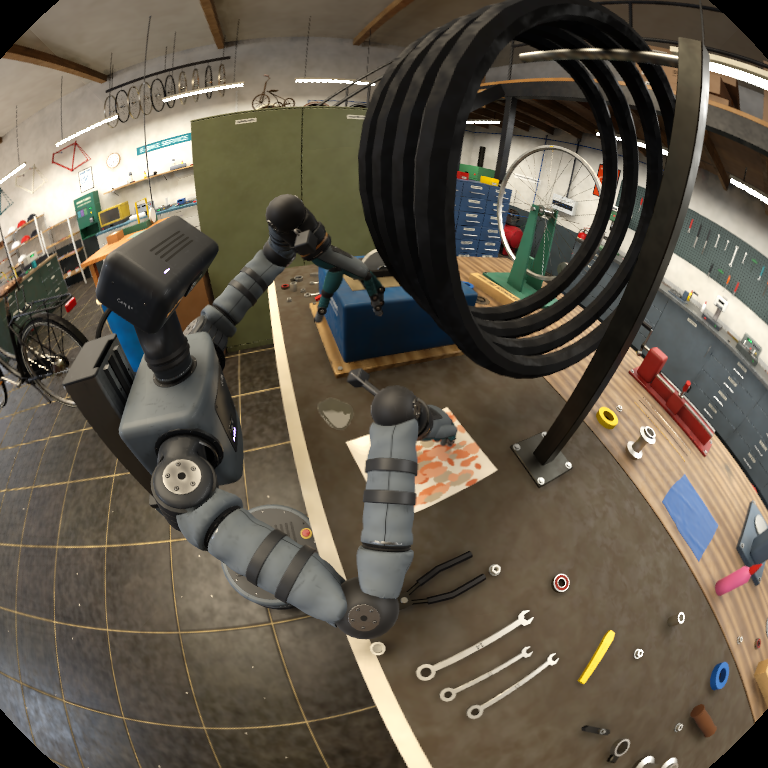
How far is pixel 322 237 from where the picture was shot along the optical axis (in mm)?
436

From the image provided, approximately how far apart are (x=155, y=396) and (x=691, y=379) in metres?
4.01

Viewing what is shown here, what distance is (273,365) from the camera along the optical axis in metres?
2.16

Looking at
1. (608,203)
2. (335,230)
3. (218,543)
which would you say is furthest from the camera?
(335,230)

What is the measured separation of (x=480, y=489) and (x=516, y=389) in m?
0.35

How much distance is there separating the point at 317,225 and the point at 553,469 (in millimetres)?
674

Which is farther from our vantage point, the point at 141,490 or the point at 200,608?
the point at 141,490

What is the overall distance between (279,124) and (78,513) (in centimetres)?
268.3

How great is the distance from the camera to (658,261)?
273mm

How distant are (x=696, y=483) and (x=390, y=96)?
1.19 m

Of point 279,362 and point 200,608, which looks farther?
point 200,608

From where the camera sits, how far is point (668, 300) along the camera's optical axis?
216.5 centimetres

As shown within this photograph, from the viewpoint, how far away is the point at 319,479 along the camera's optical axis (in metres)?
0.55

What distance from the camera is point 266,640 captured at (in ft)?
2.89

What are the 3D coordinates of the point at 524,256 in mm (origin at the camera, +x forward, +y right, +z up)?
(1176, 630, 571)

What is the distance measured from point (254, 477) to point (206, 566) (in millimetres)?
556

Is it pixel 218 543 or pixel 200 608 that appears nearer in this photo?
pixel 218 543

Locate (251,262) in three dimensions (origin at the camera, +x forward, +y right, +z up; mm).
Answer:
(592, -294, 269)

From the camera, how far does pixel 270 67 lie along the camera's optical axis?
112.95 inches

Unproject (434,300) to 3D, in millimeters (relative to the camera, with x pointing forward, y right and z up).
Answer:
(349, 60, 100)

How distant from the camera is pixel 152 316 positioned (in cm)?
25.0

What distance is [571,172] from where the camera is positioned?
10.854 ft

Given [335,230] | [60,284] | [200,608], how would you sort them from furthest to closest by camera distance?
[60,284] > [335,230] > [200,608]
